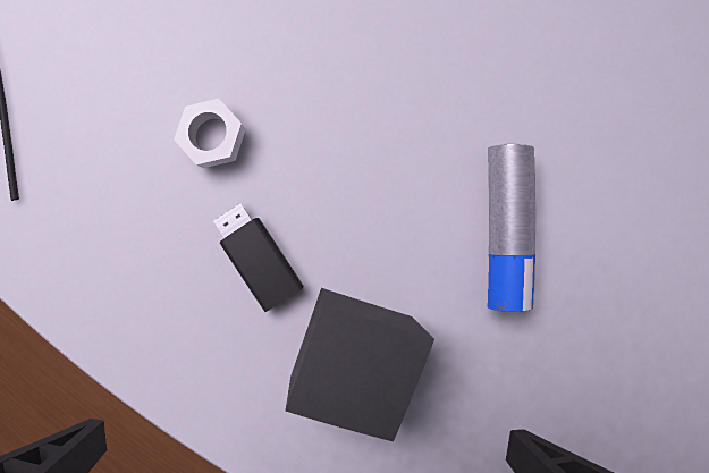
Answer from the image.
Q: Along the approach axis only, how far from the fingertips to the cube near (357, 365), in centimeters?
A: 7.3 centimeters
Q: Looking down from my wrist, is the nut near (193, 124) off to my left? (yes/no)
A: yes
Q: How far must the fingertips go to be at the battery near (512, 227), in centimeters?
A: 13.5 centimeters
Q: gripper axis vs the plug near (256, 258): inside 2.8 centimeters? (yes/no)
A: no
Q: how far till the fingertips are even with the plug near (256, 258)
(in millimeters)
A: 107 millimeters
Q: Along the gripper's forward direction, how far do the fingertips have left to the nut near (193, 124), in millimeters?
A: 108 millimeters
